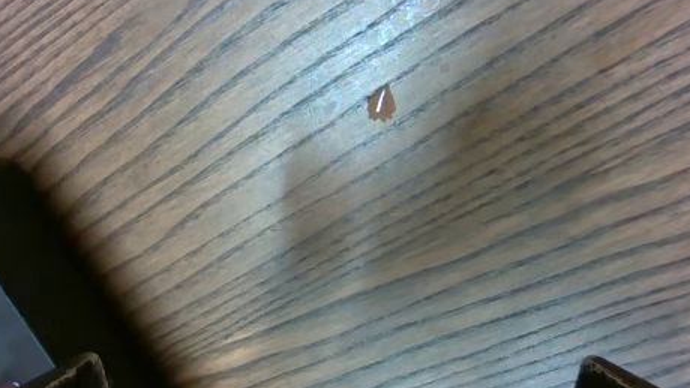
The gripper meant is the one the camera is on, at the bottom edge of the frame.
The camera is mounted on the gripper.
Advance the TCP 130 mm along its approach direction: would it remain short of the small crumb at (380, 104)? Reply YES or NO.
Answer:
NO.
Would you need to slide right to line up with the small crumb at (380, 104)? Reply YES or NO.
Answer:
YES.
